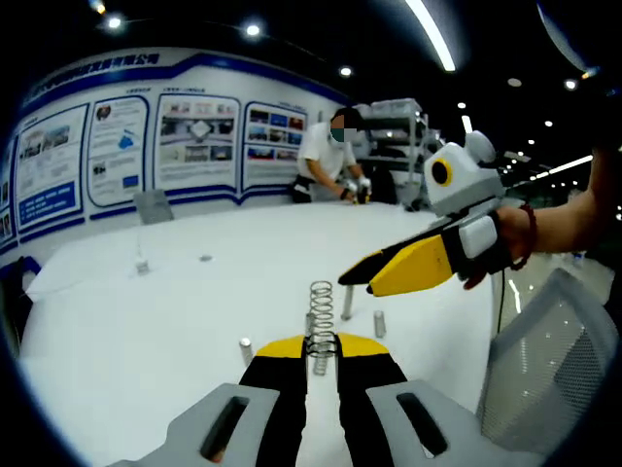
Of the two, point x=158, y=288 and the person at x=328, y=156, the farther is the person at x=328, y=156.
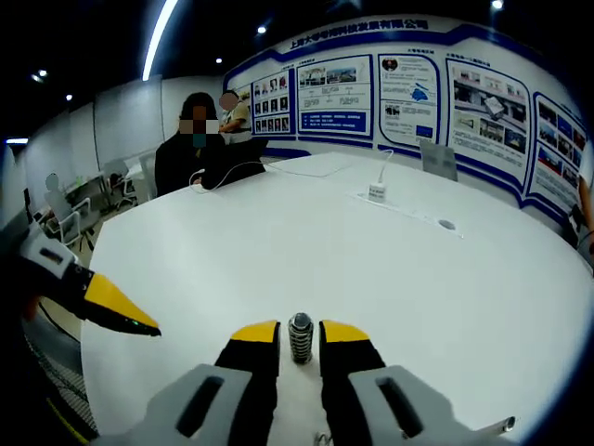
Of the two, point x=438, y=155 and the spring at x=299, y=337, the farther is point x=438, y=155.
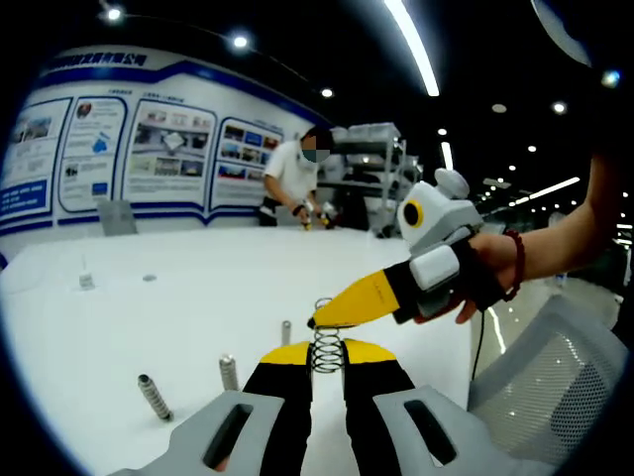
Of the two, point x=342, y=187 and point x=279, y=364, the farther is point x=342, y=187.
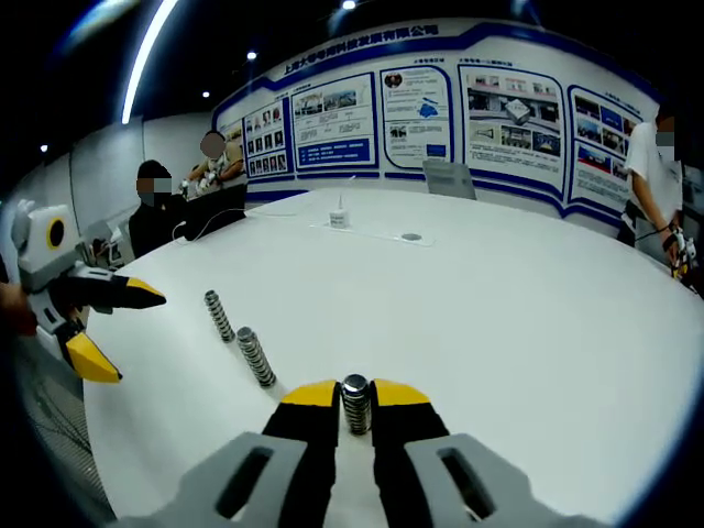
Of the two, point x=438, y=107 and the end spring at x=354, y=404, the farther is point x=438, y=107.
